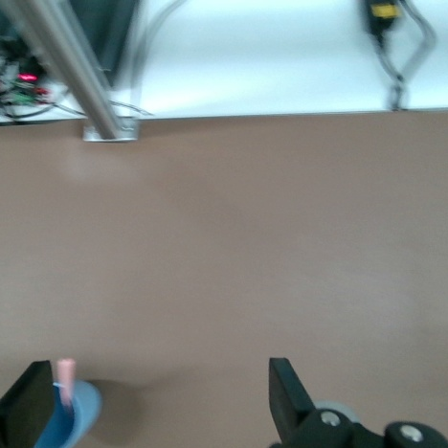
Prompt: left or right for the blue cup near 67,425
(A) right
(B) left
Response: (B)

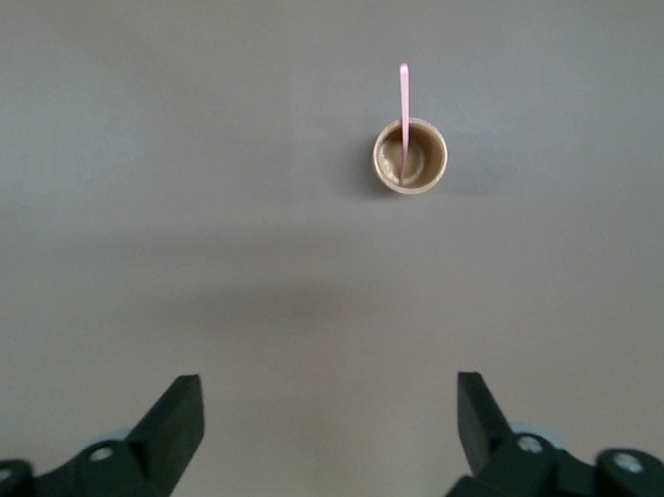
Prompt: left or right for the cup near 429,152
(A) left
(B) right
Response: (B)

